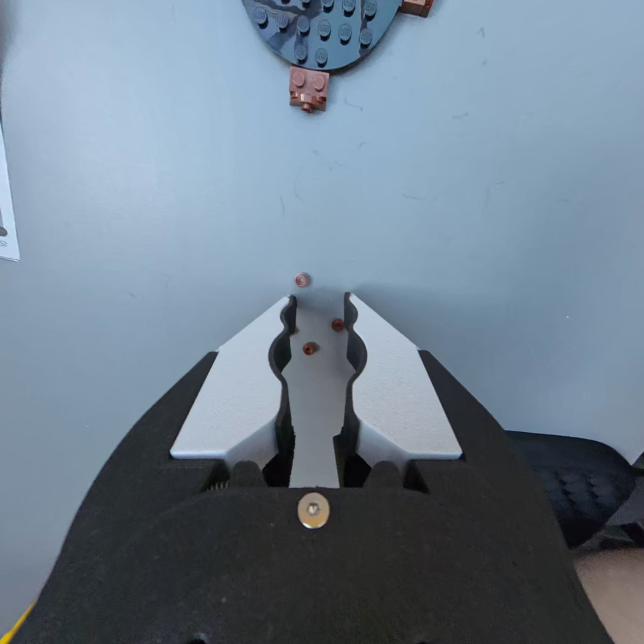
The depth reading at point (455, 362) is 0.175 meters.
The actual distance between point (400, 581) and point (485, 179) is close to 0.157 meters.
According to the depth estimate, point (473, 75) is 0.115 meters from the camera.
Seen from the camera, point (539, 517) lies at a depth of 0.052 meters.
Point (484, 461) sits 0.061 meters from the camera.
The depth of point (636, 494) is 0.217 meters.
